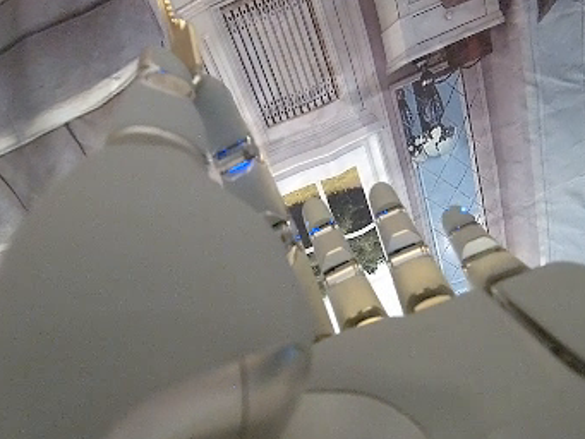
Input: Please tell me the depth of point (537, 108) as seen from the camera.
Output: 720 millimeters
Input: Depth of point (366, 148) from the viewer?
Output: 718 millimeters
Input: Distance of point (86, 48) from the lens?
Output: 610 millimeters
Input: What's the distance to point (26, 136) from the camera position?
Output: 675 millimeters
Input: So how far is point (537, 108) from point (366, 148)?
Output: 347 millimeters
